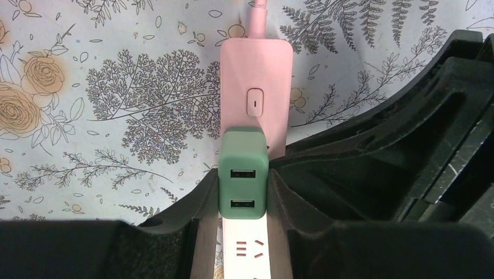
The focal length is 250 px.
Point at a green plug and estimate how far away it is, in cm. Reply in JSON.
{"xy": [244, 162], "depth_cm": 12.3}
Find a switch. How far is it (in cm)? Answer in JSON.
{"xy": [254, 93], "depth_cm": 15.5}
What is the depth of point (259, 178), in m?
0.127
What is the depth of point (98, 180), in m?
0.211
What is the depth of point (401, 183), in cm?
11.1
